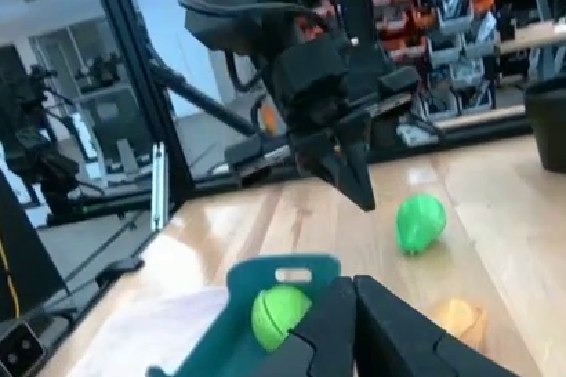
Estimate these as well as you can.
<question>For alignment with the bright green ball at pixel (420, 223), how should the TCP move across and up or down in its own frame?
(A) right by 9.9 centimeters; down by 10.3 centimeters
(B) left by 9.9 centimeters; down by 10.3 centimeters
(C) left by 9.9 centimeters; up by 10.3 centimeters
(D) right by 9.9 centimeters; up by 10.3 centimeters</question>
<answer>A</answer>
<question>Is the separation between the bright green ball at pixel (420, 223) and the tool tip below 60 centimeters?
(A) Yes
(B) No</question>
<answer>A</answer>
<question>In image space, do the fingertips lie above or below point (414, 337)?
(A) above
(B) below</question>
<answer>A</answer>
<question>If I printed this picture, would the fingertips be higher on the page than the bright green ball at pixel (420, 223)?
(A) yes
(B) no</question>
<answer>B</answer>
